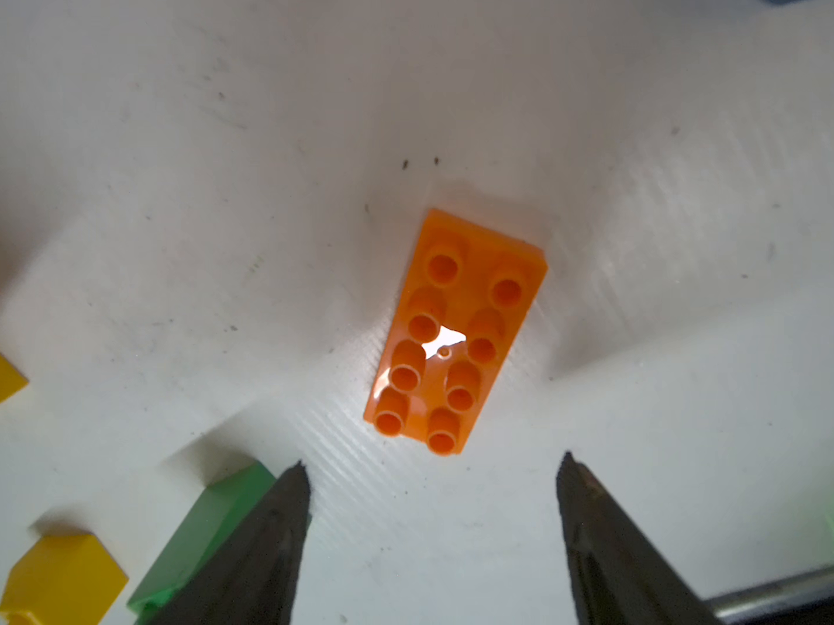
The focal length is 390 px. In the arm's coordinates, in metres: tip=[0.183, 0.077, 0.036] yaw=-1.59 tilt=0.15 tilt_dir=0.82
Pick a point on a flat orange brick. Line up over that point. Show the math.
Flat orange brick: pixel (457, 330)
Spot straight below the gripper: (435, 419)
Offset right in the image: about 0.005 m
Offset up in the image: about 0.027 m
Image right, in the arm's axes = (cos(yaw), sin(yaw)) = (cos(-1.59), sin(-1.59)) = (-0.019, -1.000)
Image up, in the arm's axes = (-sin(yaw), cos(yaw)) = (1.000, -0.019)
Move = offset right * image right + offset up * image up = 0.005 * (-0.019, -1.000) + 0.027 * (1.000, -0.019) = (0.027, -0.006) m
Goal = tip + move = (0.183, 0.077) + (0.027, -0.006) = (0.210, 0.071) m
Distance to move = sqrt(0.027^2 + (-0.006)^2) = 0.028 m
Lined up already (within 0.02 m)? 0.028 >= 0.02, so no
